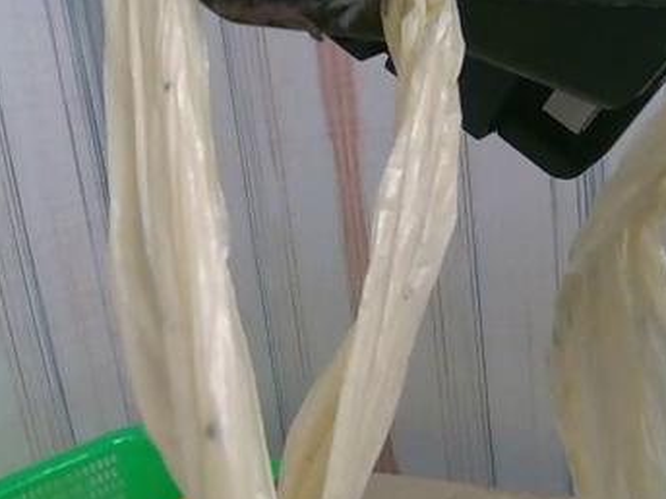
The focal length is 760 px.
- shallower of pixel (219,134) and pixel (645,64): Pixel (645,64)
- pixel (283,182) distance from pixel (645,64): 69cm
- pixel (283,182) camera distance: 80cm
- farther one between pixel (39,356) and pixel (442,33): Pixel (39,356)
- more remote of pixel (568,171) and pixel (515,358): Pixel (515,358)
